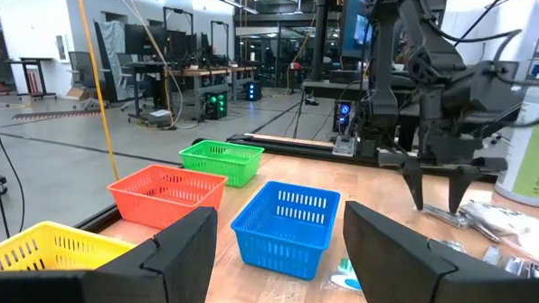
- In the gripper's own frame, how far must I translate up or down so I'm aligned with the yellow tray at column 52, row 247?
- Down: 155 millimeters
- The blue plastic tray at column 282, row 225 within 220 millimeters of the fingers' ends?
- No
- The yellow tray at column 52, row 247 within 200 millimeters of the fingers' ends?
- No
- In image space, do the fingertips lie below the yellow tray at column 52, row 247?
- No
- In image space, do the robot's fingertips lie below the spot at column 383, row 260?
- No
